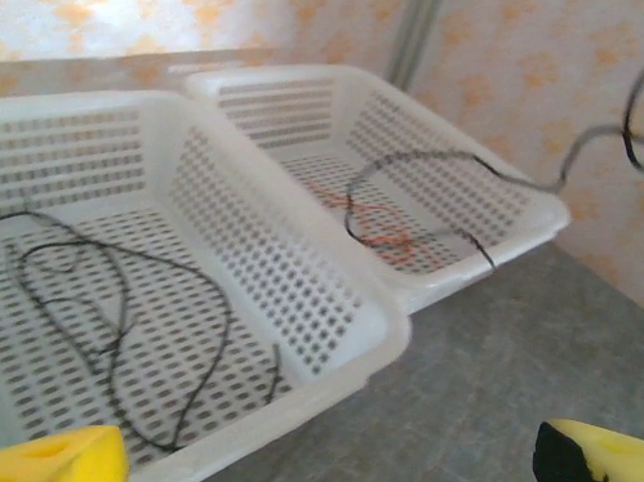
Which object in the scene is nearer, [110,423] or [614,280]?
[110,423]

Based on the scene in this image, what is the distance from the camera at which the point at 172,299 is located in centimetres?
42.0

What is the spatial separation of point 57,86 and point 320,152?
31.2cm

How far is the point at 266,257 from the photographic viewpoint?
414 mm

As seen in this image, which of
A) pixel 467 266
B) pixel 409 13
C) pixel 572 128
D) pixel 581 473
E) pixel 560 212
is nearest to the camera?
pixel 581 473

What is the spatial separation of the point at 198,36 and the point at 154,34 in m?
0.053

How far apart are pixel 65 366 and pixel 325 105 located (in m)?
0.445

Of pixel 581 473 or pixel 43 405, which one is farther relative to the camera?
pixel 43 405

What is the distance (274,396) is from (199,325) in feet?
0.283

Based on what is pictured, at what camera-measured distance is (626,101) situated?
0.614 m

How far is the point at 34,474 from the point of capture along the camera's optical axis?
0.070 m

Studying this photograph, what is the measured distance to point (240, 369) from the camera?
383 millimetres

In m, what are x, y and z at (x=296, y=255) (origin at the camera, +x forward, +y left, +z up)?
(0.390, 0.020, -0.012)

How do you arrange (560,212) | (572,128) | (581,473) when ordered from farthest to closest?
(572,128)
(560,212)
(581,473)

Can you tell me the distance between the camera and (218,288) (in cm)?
44.3

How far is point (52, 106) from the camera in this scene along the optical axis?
42.5cm

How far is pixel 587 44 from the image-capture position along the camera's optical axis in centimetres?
62.9

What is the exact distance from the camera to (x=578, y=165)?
67.3 cm

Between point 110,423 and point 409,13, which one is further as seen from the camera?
point 409,13

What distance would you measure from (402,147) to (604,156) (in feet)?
0.863

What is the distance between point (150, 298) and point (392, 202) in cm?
32.0

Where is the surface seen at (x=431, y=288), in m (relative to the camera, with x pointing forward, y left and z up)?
(0.361, -0.078, -0.034)

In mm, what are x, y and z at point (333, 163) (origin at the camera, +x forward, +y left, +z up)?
(662, -15, 100)
